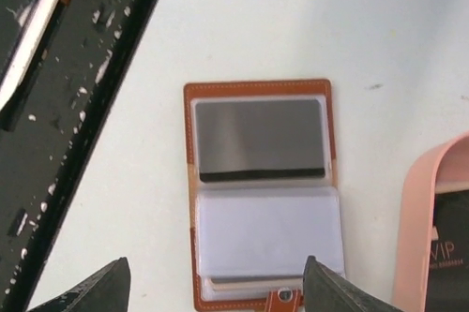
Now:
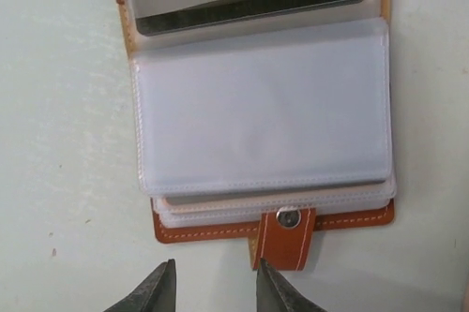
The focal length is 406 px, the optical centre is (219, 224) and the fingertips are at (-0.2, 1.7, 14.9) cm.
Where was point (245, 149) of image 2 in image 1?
[262, 252]
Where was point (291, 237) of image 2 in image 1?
[286, 308]
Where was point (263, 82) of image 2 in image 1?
[272, 215]
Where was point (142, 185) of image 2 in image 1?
[197, 270]
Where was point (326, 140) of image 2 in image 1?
[308, 249]
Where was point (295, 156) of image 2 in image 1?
[290, 258]
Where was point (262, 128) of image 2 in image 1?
[272, 240]
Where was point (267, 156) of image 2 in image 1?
[275, 257]
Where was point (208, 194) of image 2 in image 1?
[238, 277]
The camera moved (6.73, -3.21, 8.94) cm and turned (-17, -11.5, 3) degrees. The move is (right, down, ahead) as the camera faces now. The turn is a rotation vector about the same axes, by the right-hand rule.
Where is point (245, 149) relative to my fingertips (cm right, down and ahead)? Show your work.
Same point in image 1: (262, 252)
Lens distortion: small
Corrected for the turn = (262, 252) rotated by (17, 11.5, -3) degrees = (348, 123)
Shift in x = 348 - 245 = 103 px
Pixels from centre = 348 - 219 = 129 px
Depth = (focal length · move right - pixels from centre · move ahead) / shift = (406 · 6.73 - 129 · 8.94) / 103 = (2732.38 - 1153.26) / 103 = 1579.12 / 103 = 15.3 cm
Right of the camera = (x - centre x) · depth / focal length = (245 - 219) · 15.3 / 406 = 1.0 cm
Down from the camera = (y - centre y) · depth / focal length = (149 - 224) · 15.3 / 406 = -2.8 cm
From the fingertips = (right, down, depth) - fingertips = (1.0, -2.8, 15.3) - (-0.2, 1.7, 14.9) = (1.2, -4.5, 0.4) cm
Between the fingers? no
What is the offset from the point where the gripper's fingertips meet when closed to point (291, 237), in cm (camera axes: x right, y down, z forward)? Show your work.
Same point in image 1: (286, 308)
Lens distortion: small
Corrected for the turn = (286, 308) rotated by (17, 11.5, -3) degrees = (374, 181)
Shift in x = 374 - 291 = 83 px
Pixels from centre = 374 - 219 = 155 px
Depth = (focal length · move right - pixels from centre · move ahead) / shift = (406 · 6.73 - 155 · 8.94) / 83 = (2732.38 - 1385.7) / 83 = 1346.68 / 83 = 16.2 cm
Right of the camera = (x - centre x) · depth / focal length = (291 - 219) · 16.2 / 406 = 2.9 cm
Down from the camera = (y - centre y) · depth / focal length = (237 - 224) · 16.2 / 406 = 0.5 cm
From the fingertips = (right, down, depth) - fingertips = (2.9, 0.5, 16.2) - (-0.2, 1.7, 14.9) = (3.1, -1.2, 1.3) cm
Between the fingers? no
